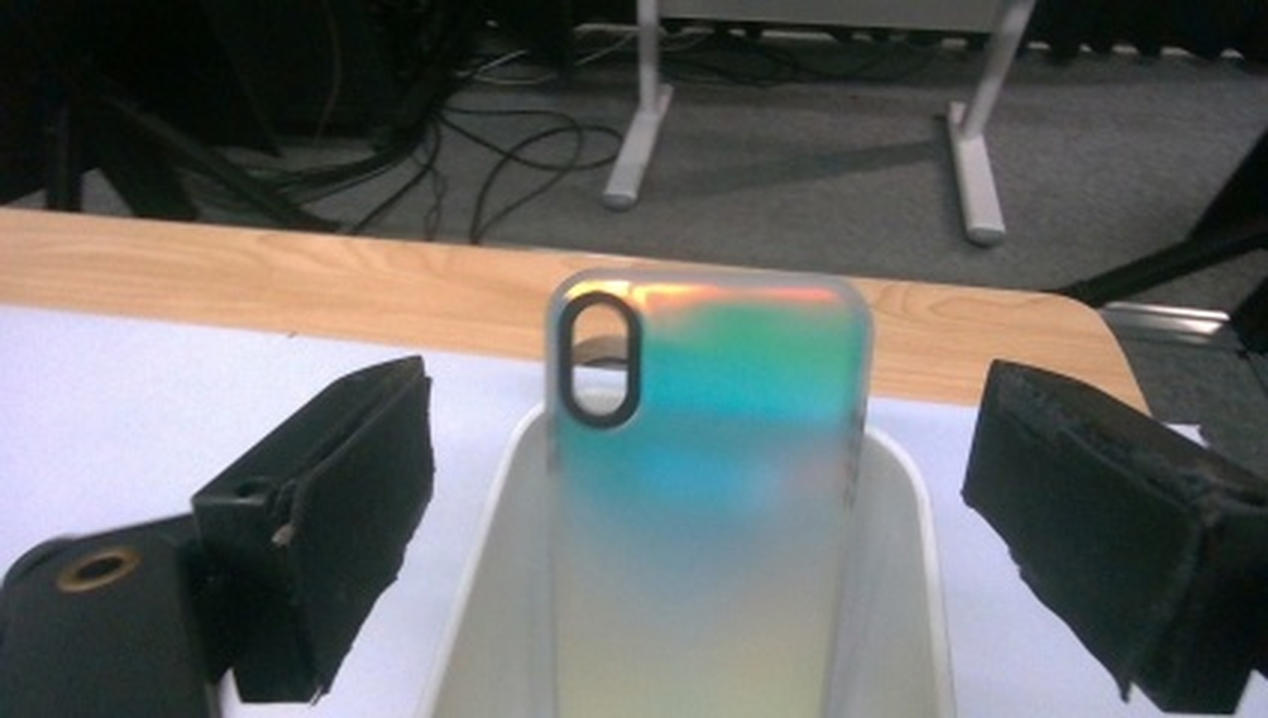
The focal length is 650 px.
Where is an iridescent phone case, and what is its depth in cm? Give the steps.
Position in the image: (701, 462)
Edges: (554, 495), (850, 495)
Size in pixels = 850 - 554 = 296 px
Actual size ~ 6.9 cm
Distance from the camera = focal length * actual size / size in pixels = 650 * 6.9 / 296 = 15.2 cm
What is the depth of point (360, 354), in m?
0.30
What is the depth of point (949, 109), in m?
1.55
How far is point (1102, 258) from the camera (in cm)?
127.6
